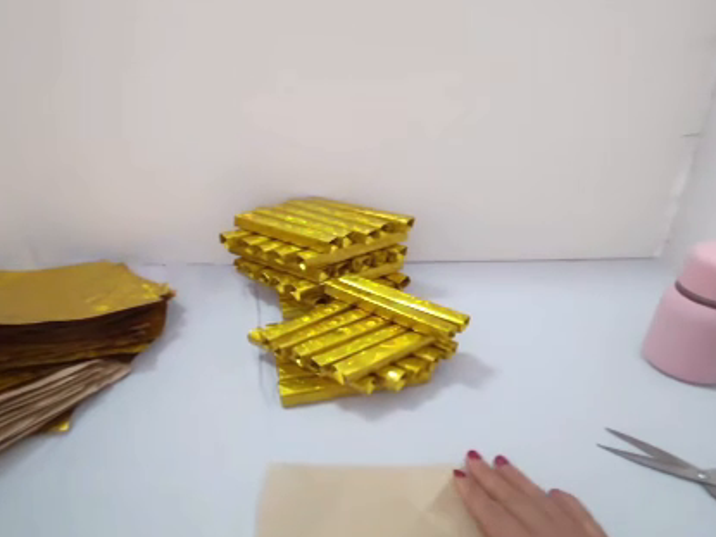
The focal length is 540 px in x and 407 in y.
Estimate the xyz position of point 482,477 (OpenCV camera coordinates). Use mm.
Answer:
(81, 180, 389)

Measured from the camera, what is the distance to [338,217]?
57.4 cm

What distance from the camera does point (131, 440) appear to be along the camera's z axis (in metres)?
0.442

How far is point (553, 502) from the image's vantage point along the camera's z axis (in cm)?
37.5

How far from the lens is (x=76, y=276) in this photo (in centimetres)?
58.4

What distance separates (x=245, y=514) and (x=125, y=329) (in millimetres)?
247

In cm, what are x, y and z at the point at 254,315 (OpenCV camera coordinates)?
(-11.3, 6.5, 60.1)

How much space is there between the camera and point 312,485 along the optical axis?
15.56 inches

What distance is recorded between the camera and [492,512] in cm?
36.2

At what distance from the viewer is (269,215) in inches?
23.07

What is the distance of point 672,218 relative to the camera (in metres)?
0.707

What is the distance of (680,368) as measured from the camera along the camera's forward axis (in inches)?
20.24

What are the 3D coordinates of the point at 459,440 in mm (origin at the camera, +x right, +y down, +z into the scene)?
(78, 173, 450)

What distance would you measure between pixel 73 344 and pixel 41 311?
0.051m

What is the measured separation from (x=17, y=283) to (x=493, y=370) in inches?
19.16
